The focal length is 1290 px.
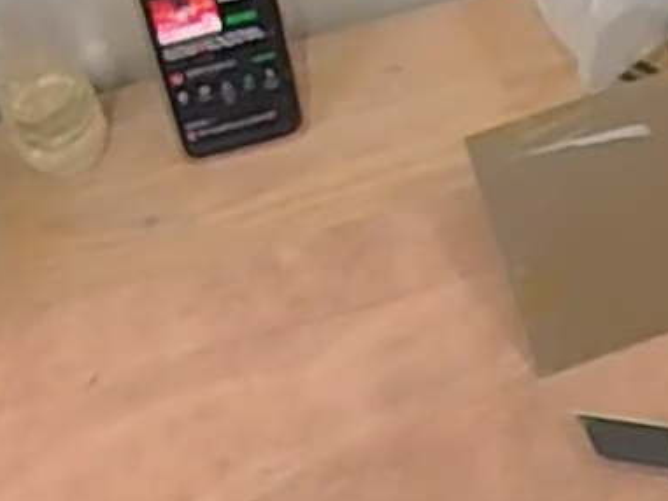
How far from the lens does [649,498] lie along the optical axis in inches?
26.37

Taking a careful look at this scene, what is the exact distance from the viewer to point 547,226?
27.80 inches

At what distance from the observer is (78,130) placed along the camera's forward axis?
30.83 inches

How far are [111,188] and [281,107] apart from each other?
0.11 meters

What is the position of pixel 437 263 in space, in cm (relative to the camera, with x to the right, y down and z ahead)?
(6.0, 0.8, 74.5)

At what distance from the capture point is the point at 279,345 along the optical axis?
28.53 inches

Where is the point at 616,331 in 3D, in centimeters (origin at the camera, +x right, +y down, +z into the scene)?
(15.7, 4.5, 71.3)

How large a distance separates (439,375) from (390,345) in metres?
0.03

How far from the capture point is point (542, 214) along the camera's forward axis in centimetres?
70.5

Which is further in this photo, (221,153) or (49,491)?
(221,153)

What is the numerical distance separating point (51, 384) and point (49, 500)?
0.218ft

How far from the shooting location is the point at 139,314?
735 millimetres

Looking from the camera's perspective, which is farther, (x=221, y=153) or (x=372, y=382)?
(x=221, y=153)

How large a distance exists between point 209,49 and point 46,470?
254mm

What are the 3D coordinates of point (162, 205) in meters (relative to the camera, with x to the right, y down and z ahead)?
(-0.103, -0.027, 0.777)

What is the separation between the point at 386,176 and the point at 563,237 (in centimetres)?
12.2

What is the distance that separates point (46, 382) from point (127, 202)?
12.3cm

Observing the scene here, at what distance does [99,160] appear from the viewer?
799 millimetres

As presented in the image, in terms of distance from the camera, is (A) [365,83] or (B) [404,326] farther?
(A) [365,83]

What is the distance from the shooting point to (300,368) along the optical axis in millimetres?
719

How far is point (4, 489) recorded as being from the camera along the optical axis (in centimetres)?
69.8
